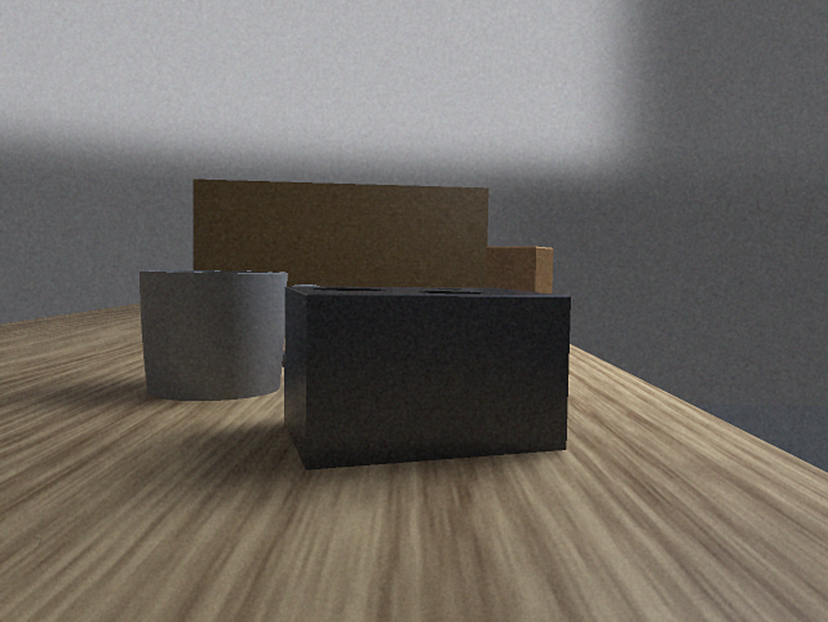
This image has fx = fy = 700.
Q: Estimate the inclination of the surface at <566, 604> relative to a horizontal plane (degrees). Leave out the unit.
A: 0
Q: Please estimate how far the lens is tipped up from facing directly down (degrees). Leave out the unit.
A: 86
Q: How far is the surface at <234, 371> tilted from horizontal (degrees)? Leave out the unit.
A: 85
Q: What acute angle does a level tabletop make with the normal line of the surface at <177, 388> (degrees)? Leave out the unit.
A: 6
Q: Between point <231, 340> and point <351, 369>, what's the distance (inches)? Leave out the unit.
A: 5.8
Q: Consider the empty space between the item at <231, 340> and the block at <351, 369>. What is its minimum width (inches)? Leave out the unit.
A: 2.4
